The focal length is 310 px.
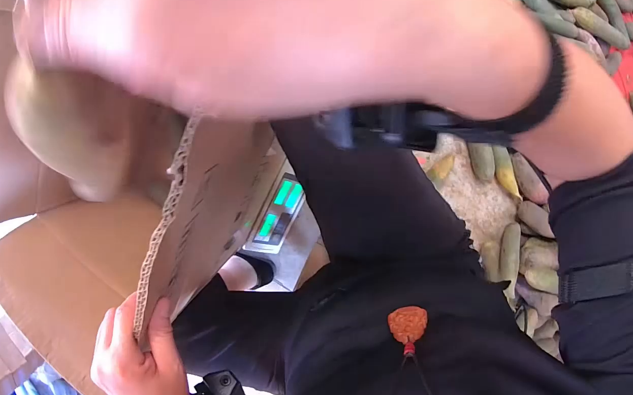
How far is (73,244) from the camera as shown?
1.151 ft

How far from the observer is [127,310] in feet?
0.60

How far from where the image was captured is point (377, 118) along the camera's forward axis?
134 millimetres

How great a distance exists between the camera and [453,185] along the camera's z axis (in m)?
0.70

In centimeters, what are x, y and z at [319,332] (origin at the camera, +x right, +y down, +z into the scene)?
(0.1, 15.0, 32.5)

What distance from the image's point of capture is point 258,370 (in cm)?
41.4

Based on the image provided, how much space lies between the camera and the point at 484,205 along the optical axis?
2.316 ft

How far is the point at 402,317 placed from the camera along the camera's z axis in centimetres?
25.6

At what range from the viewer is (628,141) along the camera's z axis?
0.10 m

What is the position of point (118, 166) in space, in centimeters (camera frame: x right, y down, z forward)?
(-15.8, -2.3, 21.2)

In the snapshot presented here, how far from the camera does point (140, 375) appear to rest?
16.6 cm

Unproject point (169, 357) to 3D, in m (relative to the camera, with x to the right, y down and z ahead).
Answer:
(-0.111, 0.118, 0.192)
